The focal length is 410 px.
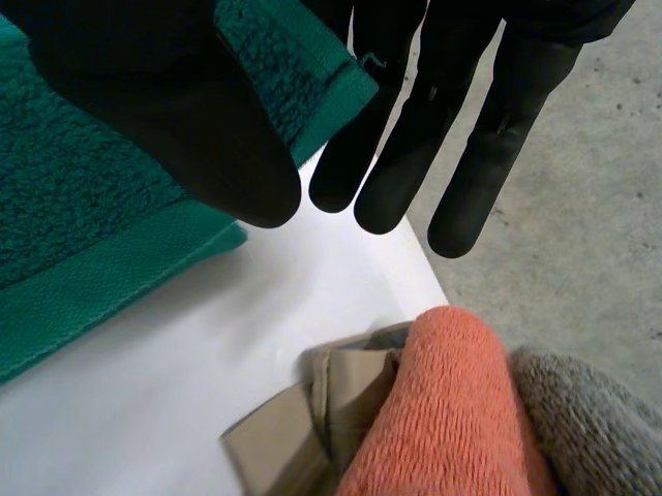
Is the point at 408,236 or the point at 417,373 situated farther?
the point at 408,236

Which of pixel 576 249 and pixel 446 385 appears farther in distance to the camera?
pixel 576 249

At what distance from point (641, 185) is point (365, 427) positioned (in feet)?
1.45

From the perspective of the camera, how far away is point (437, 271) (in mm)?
556

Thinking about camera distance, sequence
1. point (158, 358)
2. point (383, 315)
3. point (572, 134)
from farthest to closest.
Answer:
point (572, 134)
point (383, 315)
point (158, 358)

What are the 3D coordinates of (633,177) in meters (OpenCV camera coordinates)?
(0.336, -0.074, 0.443)

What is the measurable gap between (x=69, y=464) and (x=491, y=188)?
0.502ft

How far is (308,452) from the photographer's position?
17.8cm

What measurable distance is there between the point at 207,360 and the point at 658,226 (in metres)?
0.50

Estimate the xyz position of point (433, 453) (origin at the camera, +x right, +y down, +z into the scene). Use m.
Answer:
(0.034, 0.067, 0.129)

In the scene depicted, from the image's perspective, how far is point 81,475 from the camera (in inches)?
4.85

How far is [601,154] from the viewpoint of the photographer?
1.471 ft

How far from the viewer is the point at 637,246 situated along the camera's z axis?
45.7 centimetres

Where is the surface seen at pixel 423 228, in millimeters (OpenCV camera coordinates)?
(129, -21, 546)

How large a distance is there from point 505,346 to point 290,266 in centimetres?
40.3

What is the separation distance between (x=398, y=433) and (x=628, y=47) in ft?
1.58

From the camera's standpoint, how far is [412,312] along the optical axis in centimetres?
41.8

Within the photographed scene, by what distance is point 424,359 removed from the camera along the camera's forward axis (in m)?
0.18

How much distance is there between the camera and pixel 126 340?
0.15 metres

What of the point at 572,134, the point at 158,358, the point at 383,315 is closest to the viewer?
the point at 158,358

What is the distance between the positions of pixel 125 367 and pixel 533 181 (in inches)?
18.77

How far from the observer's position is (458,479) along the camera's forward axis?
0.12 metres

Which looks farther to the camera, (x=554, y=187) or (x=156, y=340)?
(x=554, y=187)
